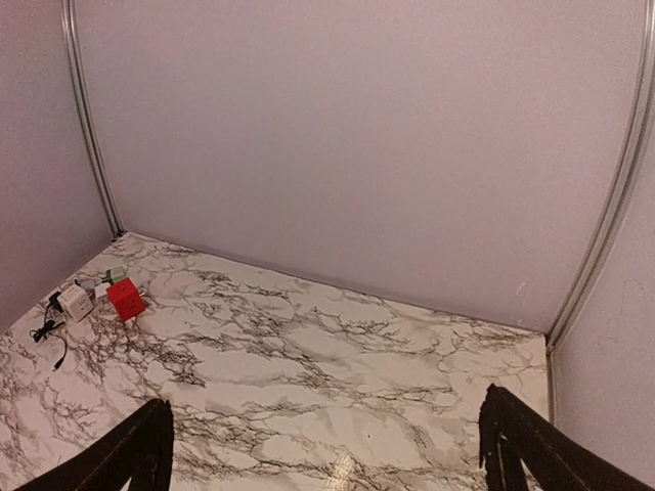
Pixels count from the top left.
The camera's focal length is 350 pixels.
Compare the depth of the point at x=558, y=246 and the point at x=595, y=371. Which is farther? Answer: the point at x=558, y=246
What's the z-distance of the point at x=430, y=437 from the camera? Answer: 0.448 m
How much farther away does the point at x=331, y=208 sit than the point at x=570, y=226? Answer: 0.175 m
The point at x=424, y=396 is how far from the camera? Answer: 0.509 m
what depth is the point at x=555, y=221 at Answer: 0.501 m
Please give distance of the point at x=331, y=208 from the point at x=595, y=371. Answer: 0.548 m
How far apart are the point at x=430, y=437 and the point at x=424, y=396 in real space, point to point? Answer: 0.074 m
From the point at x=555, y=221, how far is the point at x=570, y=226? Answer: 0.031 m
